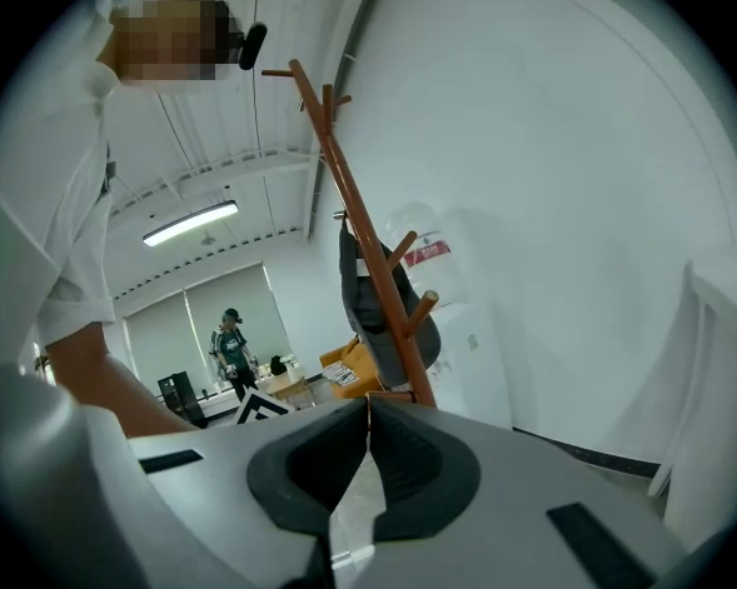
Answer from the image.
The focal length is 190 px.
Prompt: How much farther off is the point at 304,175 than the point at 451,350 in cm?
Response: 164 cm

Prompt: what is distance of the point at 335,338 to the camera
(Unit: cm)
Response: 355 cm

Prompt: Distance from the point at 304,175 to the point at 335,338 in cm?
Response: 278 cm

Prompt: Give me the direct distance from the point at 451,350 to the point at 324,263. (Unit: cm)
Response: 310 cm

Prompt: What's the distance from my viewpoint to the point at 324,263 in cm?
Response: 343 cm

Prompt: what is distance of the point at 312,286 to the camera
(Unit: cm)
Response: 358 cm

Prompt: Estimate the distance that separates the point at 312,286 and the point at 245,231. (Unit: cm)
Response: 157 cm

